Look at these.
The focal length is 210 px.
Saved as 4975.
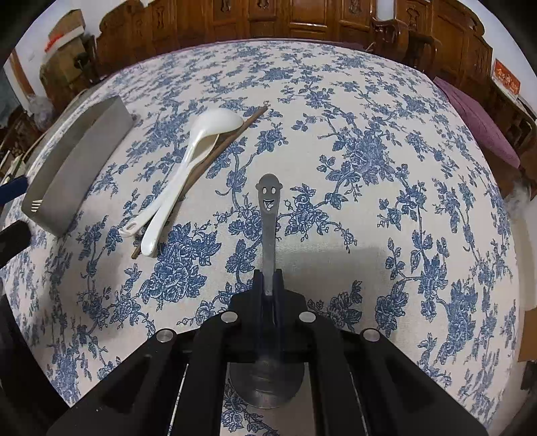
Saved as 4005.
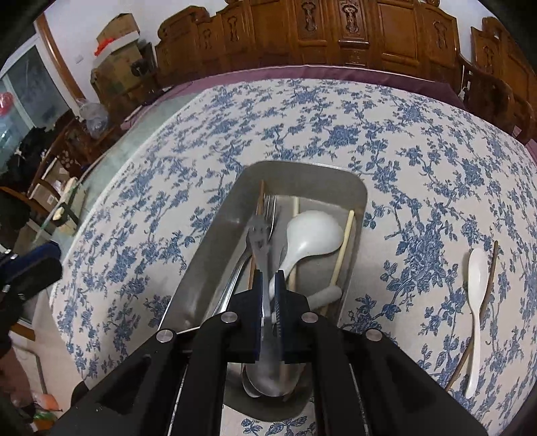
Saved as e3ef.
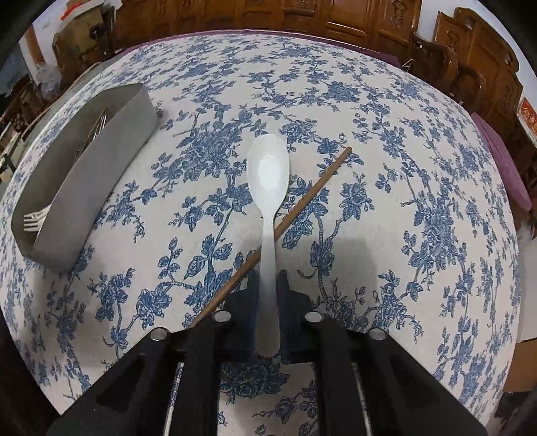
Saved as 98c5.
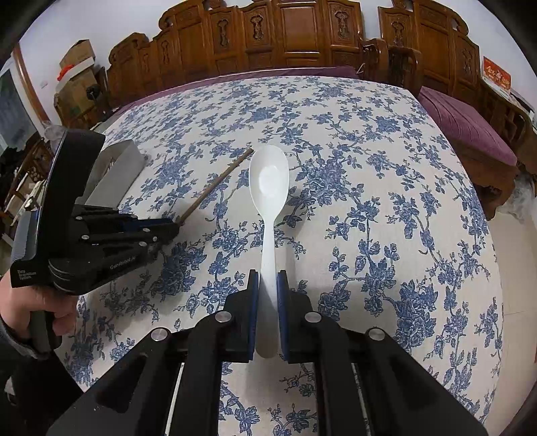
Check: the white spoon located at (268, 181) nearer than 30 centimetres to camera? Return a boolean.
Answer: True
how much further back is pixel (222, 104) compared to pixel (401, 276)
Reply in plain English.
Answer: Along the optical axis, pixel (222, 104) lies beyond pixel (401, 276) by 26.3 centimetres.
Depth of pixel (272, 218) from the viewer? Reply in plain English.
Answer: The camera is separated from pixel (272, 218) by 14.7 centimetres.
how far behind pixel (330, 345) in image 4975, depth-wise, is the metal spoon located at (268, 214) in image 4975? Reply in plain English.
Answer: Behind pixel (330, 345) in image 4975, at a greater camera distance, sits the metal spoon located at (268, 214) in image 4975, by 8.4 centimetres.
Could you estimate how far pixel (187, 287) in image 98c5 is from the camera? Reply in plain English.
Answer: Pixel (187, 287) in image 98c5 is at a depth of 18.3 centimetres.
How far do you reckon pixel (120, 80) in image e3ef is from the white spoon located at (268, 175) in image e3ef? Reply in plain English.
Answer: The distance separating pixel (120, 80) in image e3ef and the white spoon located at (268, 175) in image e3ef is roughly 45.1 centimetres.
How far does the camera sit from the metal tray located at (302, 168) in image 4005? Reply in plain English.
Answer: The metal tray located at (302, 168) in image 4005 appears at a camera distance of 19.2 centimetres.
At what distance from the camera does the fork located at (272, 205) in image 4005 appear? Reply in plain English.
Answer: The distance between the lens and the fork located at (272, 205) in image 4005 is 22.1 centimetres.
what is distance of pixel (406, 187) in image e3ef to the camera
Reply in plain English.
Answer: Measured from the camera, pixel (406, 187) in image e3ef is 16.2 centimetres away.
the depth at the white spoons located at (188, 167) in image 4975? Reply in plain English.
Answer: Seen from the camera, the white spoons located at (188, 167) in image 4975 lies at a depth of 17.2 centimetres.
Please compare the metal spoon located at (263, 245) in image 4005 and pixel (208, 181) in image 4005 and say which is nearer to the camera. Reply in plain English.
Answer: Of pixel (208, 181) in image 4005 and the metal spoon located at (263, 245) in image 4005, the one nearer the lens is the metal spoon located at (263, 245) in image 4005.
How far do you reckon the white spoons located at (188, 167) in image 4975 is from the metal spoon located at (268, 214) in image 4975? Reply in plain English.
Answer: The straight-line distance between the white spoons located at (188, 167) in image 4975 and the metal spoon located at (268, 214) in image 4975 is 8.9 centimetres.
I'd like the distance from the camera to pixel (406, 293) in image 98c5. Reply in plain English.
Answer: The camera's distance to pixel (406, 293) in image 98c5 comes out to 14.5 centimetres.
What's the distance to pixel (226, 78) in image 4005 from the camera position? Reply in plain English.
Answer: Pixel (226, 78) in image 4005 sits 97.6 centimetres from the camera.
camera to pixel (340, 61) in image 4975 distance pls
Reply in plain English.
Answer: Pixel (340, 61) in image 4975 is at a depth of 30.1 centimetres.
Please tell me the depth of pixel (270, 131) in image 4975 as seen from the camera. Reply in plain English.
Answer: Measured from the camera, pixel (270, 131) in image 4975 is 19.3 centimetres away.
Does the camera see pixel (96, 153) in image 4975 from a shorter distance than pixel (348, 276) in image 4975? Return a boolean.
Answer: False
